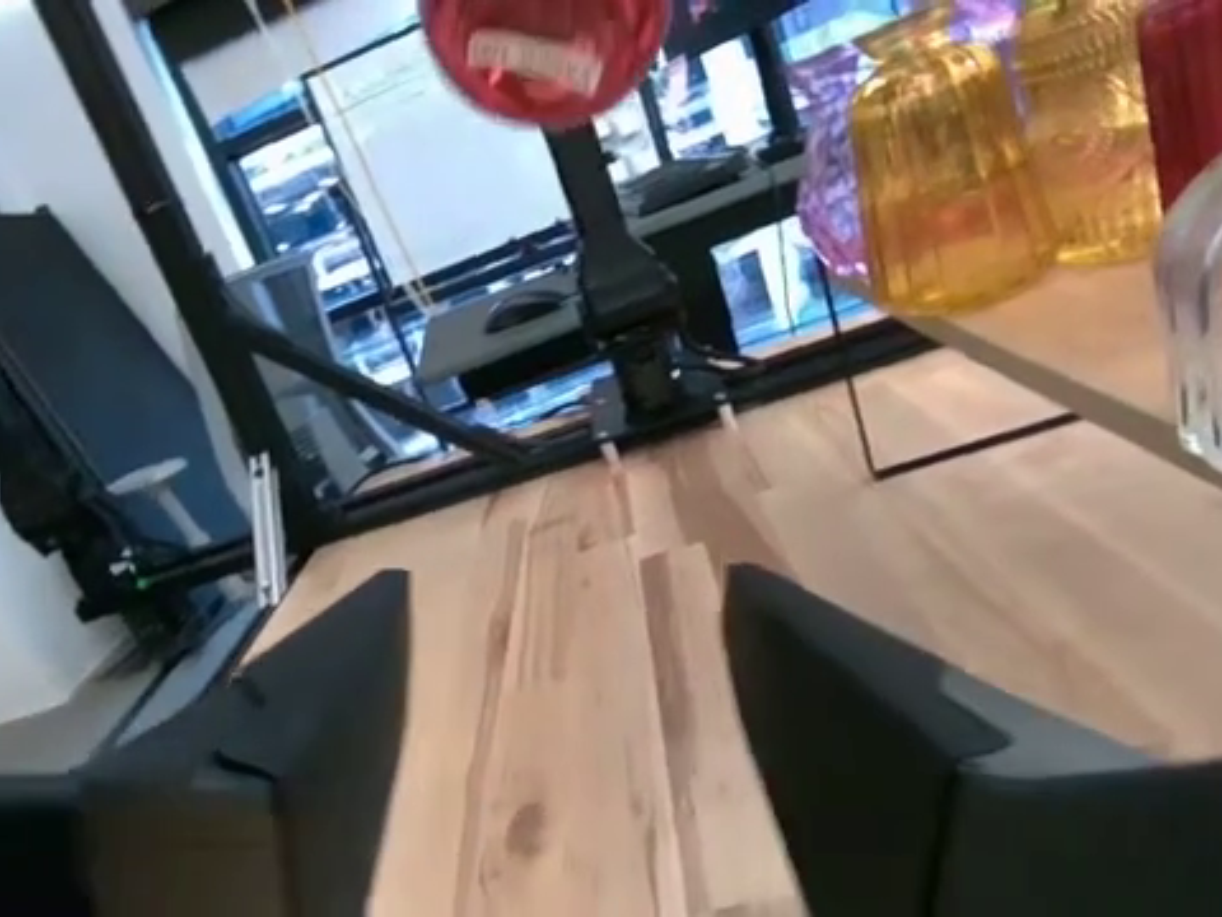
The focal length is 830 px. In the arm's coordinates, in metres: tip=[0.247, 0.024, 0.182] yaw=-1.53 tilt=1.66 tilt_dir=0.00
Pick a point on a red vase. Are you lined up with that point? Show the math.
Red vase: at (546, 59)
Where the gripper would land if it went straight down: below the image
Gap right in the image ≈ 0.036 m
Gap up in the image ≈ 0.138 m
Image right, in the arm's axes = (cos(yaw), sin(yaw)) = (cos(-1.53), sin(-1.53)) = (0.041, -0.999)
Image up, in the arm's axes = (-sin(yaw), cos(yaw)) = (0.999, 0.041)
Move = gap right · image right + gap up · image up = 0.036 · (0.041, -0.999) + 0.138 · (0.999, 0.041) = (0.139, -0.030) m
New position = tip + move = (0.247, 0.024) + (0.139, -0.030) = (0.386, -0.006) m
Length of the move = √(0.139² + (-0.030)²) = 0.142 m
Lined up (within 0.02 m)? 0.142 ≥ 0.02, so no
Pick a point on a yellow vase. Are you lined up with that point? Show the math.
Yellow vase: at (953, 212)
Where the gripper would land if it went straight down: below the image
Gap right in the image ≈ 0.168 m
Gap up in the image ≈ 0.213 m
Image right, in the arm's axes = (cos(yaw), sin(yaw)) = (cos(-1.53), sin(-1.53)) = (0.041, -0.999)
Image up, in the arm's axes = (-sin(yaw), cos(yaw)) = (0.999, 0.041)
Move = gap right · image right + gap up · image up = 0.168 · (0.041, -0.999) + 0.213 · (0.999, 0.041) = (0.220, -0.159) m
New position = tip + move = (0.247, 0.024) + (0.220, -0.159) = (0.467, -0.135) m
Length of the move = √(0.220² + (-0.159)²) = 0.271 m
Lined up (within 0.02 m)? 0.271 ≥ 0.02, so no
